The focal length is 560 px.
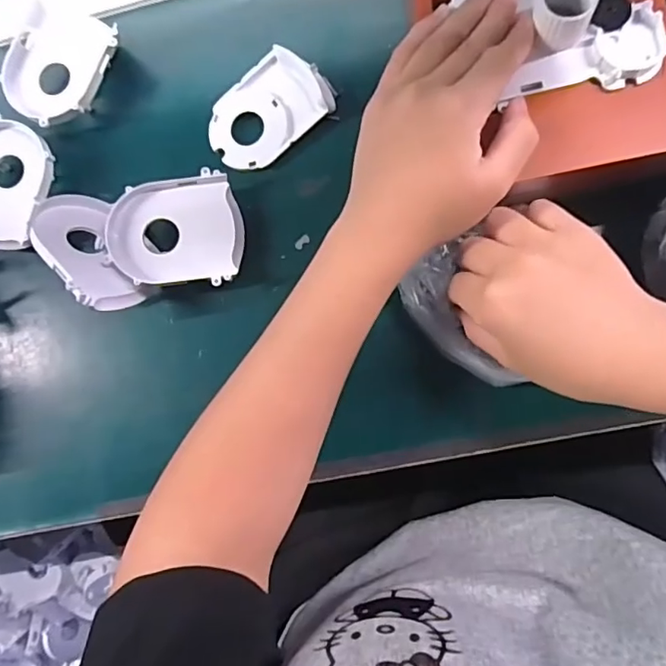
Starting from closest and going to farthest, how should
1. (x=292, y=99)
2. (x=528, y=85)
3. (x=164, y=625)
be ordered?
1. (x=164, y=625)
2. (x=528, y=85)
3. (x=292, y=99)

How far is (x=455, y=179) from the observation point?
262 mm

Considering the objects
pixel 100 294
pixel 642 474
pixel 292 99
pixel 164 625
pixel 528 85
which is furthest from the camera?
pixel 642 474

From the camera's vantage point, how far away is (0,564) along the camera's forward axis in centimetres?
58.0

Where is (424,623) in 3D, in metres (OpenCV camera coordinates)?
(0.043, 0.137, 0.262)

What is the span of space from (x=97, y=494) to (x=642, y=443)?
454 millimetres

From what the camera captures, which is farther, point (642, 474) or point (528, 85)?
point (642, 474)

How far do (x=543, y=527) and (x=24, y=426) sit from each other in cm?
35.3

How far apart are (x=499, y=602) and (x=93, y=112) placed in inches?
16.15

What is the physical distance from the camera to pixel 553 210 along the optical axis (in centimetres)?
28.8

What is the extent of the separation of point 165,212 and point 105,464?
0.172 m

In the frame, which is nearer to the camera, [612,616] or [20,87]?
[612,616]

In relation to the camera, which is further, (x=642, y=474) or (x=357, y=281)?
(x=642, y=474)

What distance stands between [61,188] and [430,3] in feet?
0.885

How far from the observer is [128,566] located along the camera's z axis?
0.283m

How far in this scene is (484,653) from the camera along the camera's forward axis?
249mm

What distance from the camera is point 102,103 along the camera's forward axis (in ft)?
1.316

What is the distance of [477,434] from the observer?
13.32 inches

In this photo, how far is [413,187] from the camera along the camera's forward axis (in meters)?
0.266

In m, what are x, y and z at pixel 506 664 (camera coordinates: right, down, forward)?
(0.077, 0.147, 0.246)

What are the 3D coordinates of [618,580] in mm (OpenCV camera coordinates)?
(141, 122, 275)

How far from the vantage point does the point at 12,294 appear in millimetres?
399

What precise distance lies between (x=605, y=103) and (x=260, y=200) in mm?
210
